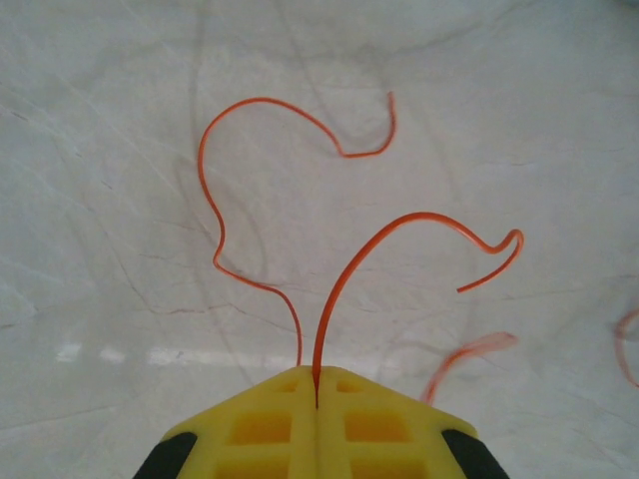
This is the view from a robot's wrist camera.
1. Next: the surface at (172, 423) or the surface at (205, 133), which is closer to the camera?
[A] the surface at (205, 133) [B] the surface at (172, 423)
A
2. distance from camera to the surface at (457, 82)?
[A] 7.7 inches [B] 5.3 inches
A
3. Need depth of the surface at (515, 46) from the camera.
[A] 5.4 inches [B] 3.7 inches [C] 2.5 inches [D] 7.9 inches
D
4. Is the separation between the surface at (270, 197) and the camera under 20 inches?
[A] No [B] Yes
B
5. The surface at (551, 452) is how far from the camera?
[A] 5.9 inches [B] 1.7 inches [C] 11.0 inches [D] 3.2 inches
C
6. Check whether the distance from the camera to the surface at (395, 272) is below 6 inches.
[A] No [B] Yes
A
7. distance from the surface at (395, 272) to the surface at (270, 197)?
[A] 3.1 inches [B] 1.8 inches
A
